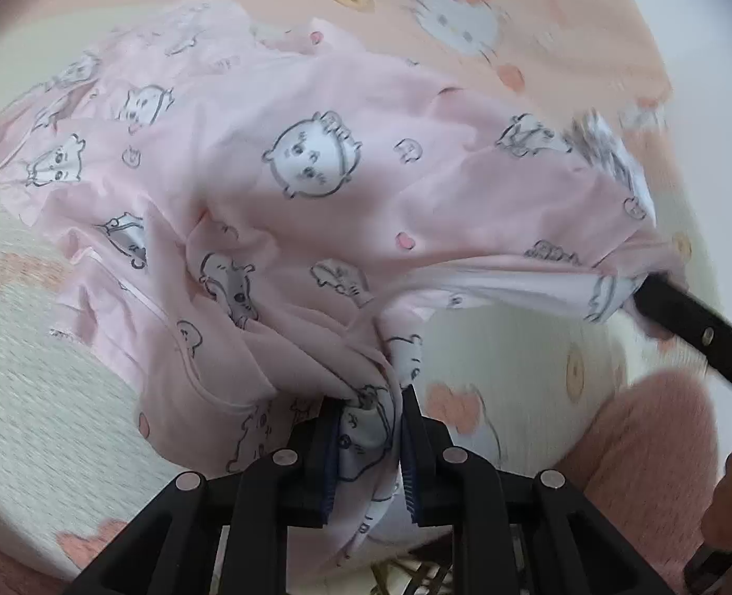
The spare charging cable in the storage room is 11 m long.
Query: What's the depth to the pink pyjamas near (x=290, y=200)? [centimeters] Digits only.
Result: 14
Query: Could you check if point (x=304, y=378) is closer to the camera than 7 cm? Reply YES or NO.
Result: NO
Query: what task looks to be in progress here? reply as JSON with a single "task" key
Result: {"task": "handling or folding a garment with grippers"}
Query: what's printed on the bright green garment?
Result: The garment is pink, not bright green, and it's printed with cartoon animal characters.
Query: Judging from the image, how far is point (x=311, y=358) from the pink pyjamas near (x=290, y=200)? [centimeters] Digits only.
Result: 8
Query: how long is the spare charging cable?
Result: 11 m
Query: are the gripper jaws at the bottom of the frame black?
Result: Yes, they're black.
